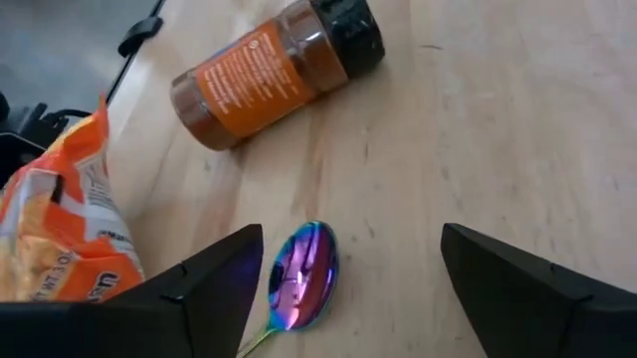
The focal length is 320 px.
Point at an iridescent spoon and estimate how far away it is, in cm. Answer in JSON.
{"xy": [303, 273], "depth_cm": 11.4}
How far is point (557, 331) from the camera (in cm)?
6.0
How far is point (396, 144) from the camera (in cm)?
14.2
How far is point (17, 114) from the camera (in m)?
0.252
